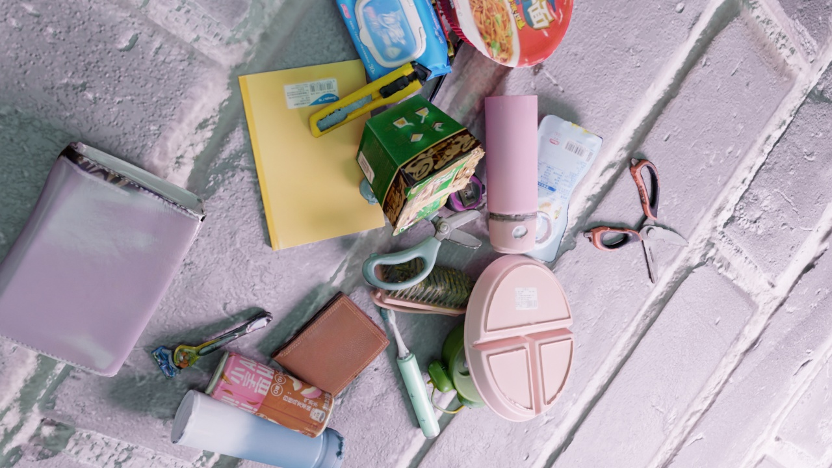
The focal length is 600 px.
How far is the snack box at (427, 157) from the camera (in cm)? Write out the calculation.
Edges: (362, 193), (456, 121)
True size across the view: about 13.5 cm
Size in the image = sqrt((456 - 362)^2 + (193 - 121)^2) = 118 px
Distance from the camera = focal length * true size / size in the image = 600 * 13.5 / 118 = 68.6 cm
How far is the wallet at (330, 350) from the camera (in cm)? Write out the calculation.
Edges: (298, 378), (366, 313)
True size across the view: about 12.1 cm
Size in the image = sqrt((366 - 298)^2 + (378 - 313)^2) = 94 px
Distance from the camera = focal length * true size / size in the image = 600 * 12.1 / 94 = 77.2 cm
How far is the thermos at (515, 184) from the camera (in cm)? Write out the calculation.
Edges: (512, 95), (511, 254)
True size across the view: about 20.4 cm
Size in the image = sqrt((512 - 511)^2 + (254 - 95)^2) = 159 px
Distance from the camera = focal length * true size / size in the image = 600 * 20.4 / 159 = 77.0 cm
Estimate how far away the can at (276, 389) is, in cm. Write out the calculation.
Edges: (215, 371), (329, 418)
True size across the view: about 15.1 cm
Size in the image = sqrt((329 - 215)^2 + (418 - 371)^2) = 123 px
Distance from the camera = focal length * true size / size in the image = 600 * 15.1 / 123 = 73.7 cm
